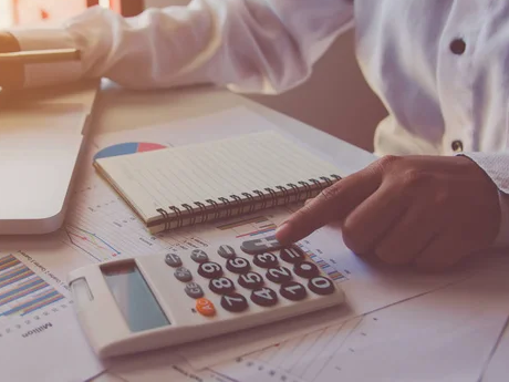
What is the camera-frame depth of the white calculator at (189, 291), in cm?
31.2
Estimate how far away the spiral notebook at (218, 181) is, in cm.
45.1
